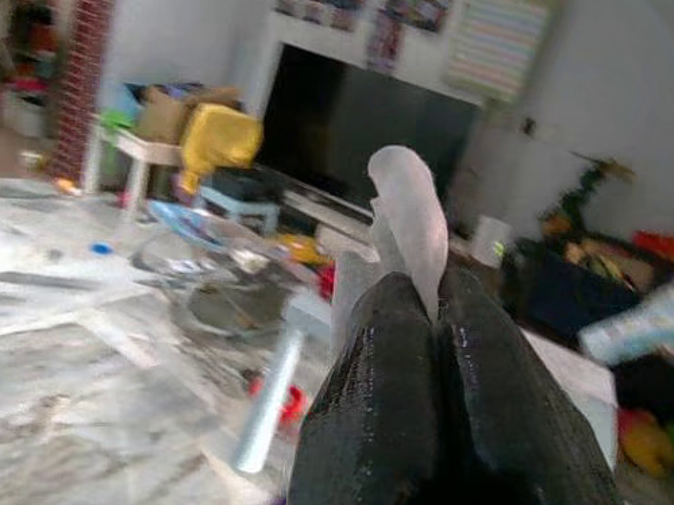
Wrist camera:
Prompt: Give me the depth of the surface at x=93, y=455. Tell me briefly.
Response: The surface at x=93, y=455 lies at roughly 4 feet from the camera.

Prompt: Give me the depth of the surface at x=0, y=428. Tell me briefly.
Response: The surface at x=0, y=428 lies at roughly 4 feet from the camera.

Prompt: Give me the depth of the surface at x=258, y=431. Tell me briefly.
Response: The surface at x=258, y=431 lies at roughly 4 feet from the camera.

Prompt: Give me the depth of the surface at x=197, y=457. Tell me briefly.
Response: The surface at x=197, y=457 lies at roughly 4 feet from the camera.

